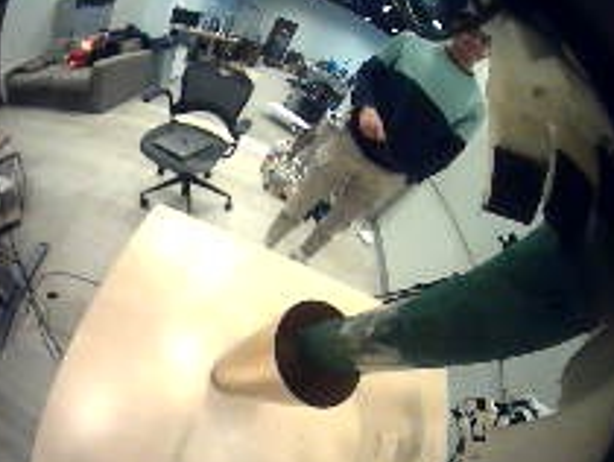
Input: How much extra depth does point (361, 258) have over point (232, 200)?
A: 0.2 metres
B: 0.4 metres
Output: B
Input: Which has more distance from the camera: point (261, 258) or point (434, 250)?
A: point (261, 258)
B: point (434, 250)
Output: B
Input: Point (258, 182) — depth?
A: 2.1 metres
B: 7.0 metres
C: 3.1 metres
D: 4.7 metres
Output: A
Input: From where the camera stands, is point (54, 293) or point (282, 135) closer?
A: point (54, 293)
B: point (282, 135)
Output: A
